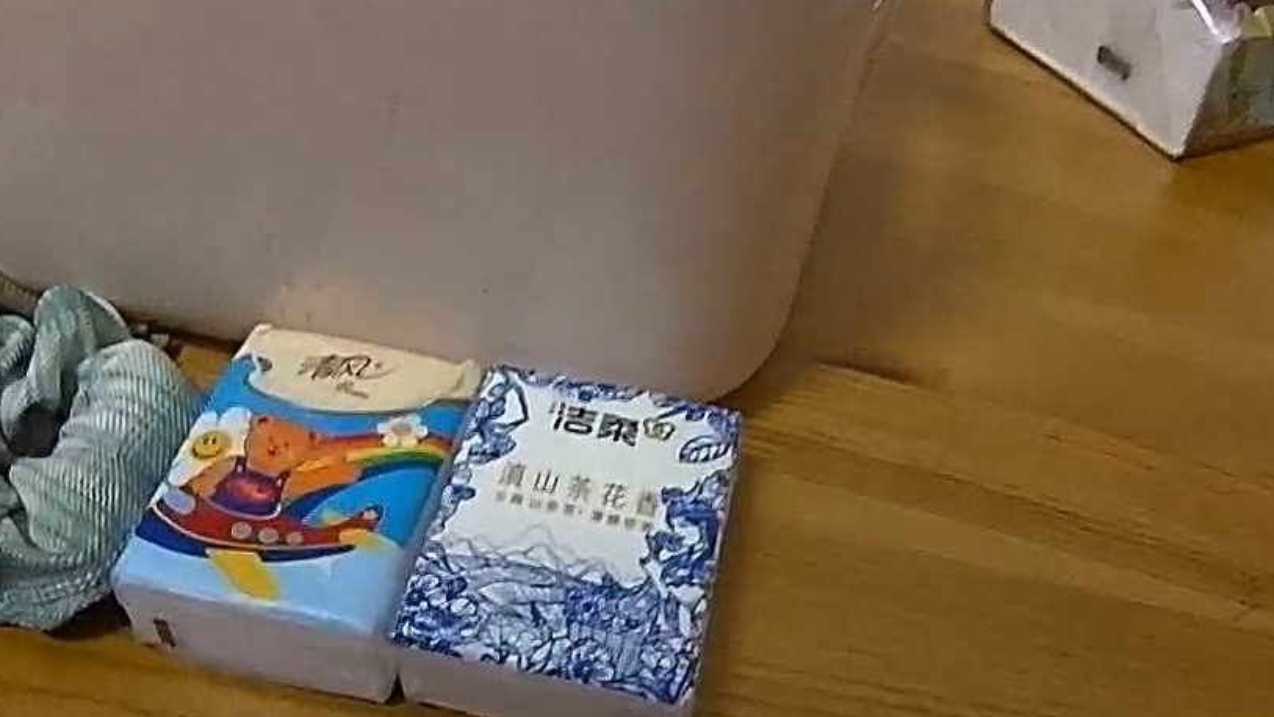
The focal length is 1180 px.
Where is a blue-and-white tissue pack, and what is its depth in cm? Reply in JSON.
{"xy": [573, 553], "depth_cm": 18.6}
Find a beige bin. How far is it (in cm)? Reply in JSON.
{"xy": [331, 60], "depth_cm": 16.6}
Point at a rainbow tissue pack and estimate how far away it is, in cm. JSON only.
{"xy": [284, 522], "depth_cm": 18.2}
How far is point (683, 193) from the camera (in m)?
0.182
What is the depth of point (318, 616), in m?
0.173
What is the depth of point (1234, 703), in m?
0.211
